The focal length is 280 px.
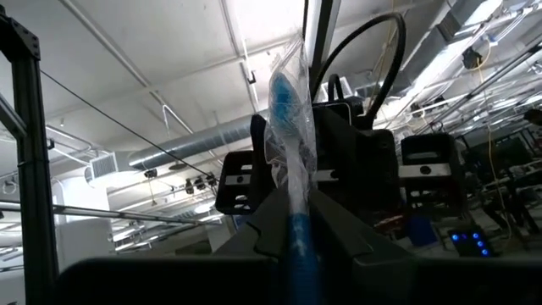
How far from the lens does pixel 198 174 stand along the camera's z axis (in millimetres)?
5435

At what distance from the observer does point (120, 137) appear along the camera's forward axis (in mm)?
3606

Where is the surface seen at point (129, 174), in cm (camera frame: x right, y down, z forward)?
(-192.8, 28.5, 373.3)

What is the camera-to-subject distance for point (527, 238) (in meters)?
4.076

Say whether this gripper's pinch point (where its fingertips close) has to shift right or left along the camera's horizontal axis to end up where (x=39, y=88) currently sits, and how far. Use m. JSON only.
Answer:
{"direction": "left", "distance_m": 0.486}

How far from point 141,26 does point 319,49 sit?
149.8cm

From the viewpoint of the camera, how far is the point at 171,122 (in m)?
3.647

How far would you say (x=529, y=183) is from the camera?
12.908 feet

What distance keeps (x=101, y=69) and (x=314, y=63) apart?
77.27 inches

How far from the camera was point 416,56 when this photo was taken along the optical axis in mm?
3975

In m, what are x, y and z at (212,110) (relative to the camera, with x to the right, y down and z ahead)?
(-0.791, -0.577, 3.727)

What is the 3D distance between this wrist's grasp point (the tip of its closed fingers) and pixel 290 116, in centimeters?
3.6

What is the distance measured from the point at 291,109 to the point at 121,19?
254.9 cm

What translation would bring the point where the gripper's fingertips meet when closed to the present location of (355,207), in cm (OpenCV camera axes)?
(4.3, 1.6, 6.6)

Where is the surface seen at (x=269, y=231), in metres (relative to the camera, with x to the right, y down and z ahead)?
(0.000, 0.020, 0.070)

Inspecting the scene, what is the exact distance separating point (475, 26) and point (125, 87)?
409.9 cm

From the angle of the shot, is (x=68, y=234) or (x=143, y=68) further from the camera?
(x=68, y=234)

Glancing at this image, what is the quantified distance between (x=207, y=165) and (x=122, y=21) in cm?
325.1

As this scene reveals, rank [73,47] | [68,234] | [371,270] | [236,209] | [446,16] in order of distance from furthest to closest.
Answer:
[68,234], [446,16], [73,47], [236,209], [371,270]

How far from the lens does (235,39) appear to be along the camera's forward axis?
2.700m

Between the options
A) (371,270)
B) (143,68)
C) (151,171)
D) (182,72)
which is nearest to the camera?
(371,270)

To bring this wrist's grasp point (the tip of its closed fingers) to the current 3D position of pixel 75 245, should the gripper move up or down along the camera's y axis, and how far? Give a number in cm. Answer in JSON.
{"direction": "down", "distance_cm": 124.0}

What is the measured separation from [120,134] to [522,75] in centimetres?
669.2

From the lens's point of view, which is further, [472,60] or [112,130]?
[472,60]

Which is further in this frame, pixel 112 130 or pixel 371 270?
pixel 112 130

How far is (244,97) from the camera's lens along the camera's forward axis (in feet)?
12.094

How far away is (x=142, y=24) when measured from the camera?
2232mm
